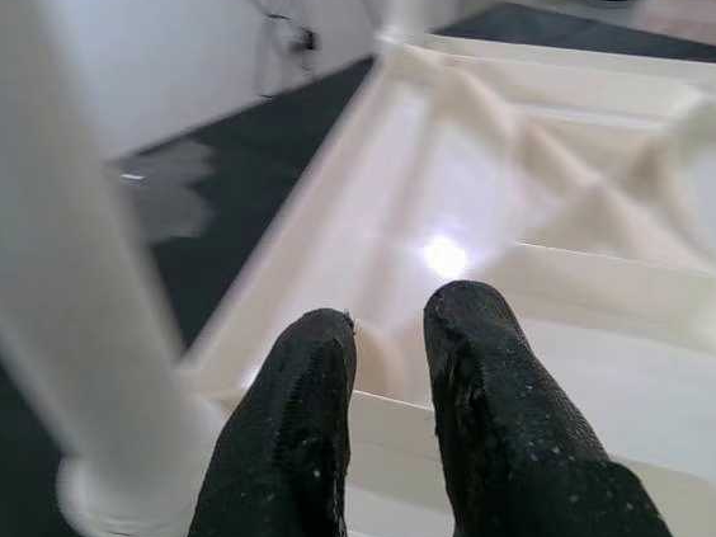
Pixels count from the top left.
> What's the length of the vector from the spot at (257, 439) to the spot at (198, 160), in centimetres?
31.2 cm
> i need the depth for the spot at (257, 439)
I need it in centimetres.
6.4 cm
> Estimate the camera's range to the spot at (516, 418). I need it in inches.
2.4 in
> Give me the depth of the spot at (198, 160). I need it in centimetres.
34.6 cm
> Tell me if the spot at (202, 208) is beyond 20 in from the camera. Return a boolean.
false
